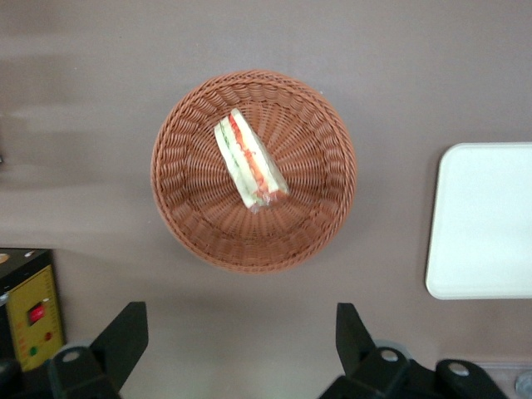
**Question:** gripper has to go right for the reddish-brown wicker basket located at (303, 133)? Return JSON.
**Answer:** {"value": true}

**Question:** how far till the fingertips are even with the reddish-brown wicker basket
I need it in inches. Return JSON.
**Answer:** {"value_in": 13.5}

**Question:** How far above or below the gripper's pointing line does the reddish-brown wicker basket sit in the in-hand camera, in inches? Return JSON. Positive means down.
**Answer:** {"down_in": -4.1}

